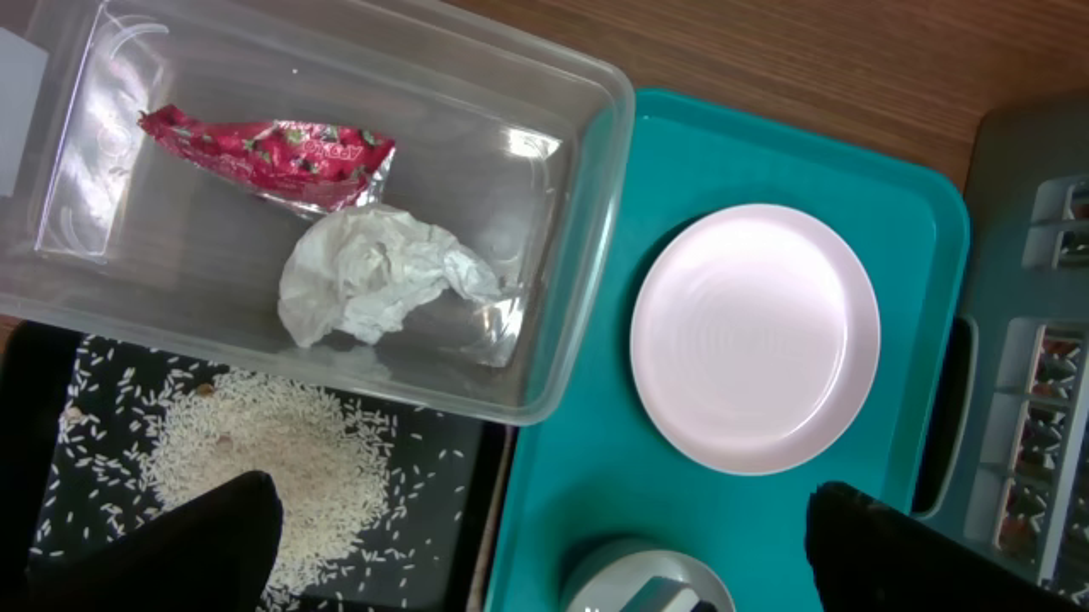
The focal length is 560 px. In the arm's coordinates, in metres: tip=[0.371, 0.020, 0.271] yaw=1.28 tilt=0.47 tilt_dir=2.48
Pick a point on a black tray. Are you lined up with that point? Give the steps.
Black tray: pixel (39, 359)
Going straight down, the gripper lands at: (469, 350)
Gap right in the image: about -0.249 m
Gap up in the image: about -0.004 m
Image right, in the arm's axes = (cos(yaw), sin(yaw)) = (cos(1.28), sin(1.28)) = (0.287, 0.958)
Image up, in the arm's axes = (-sin(yaw), cos(yaw)) = (-0.958, 0.287)
Move = gap right * image right + gap up * image up = -0.249 * (0.287, 0.958) + (-0.004) * (-0.958, 0.287) = (-0.068, -0.240) m
Goal = tip + move = (0.371, 0.020) + (-0.068, -0.240) = (0.303, -0.220) m
Length of the move = sqrt((-0.068)^2 + (-0.240)^2) = 0.249 m
Lined up (within 0.02 m)? 0.249 >= 0.02, so no
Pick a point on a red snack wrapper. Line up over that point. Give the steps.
Red snack wrapper: pixel (312, 164)
Going straight down, the gripper lands at: (469, 350)
Gap right in the image: about -0.095 m
Gap up in the image: about 0.114 m
Image right, in the arm's axes = (cos(yaw), sin(yaw)) = (cos(1.28), sin(1.28)) = (0.287, 0.958)
Image up, in the arm's axes = (-sin(yaw), cos(yaw)) = (-0.958, 0.287)
Move = gap right * image right + gap up * image up = -0.095 * (0.287, 0.958) + 0.114 * (-0.958, 0.287) = (-0.136, -0.058) m
Goal = tip + move = (0.371, 0.020) + (-0.136, -0.058) = (0.235, -0.038) m
Length of the move = sqrt((-0.136)^2 + (-0.058)^2) = 0.148 m
Already lined up (within 0.02 m)? 0.148 >= 0.02, so no
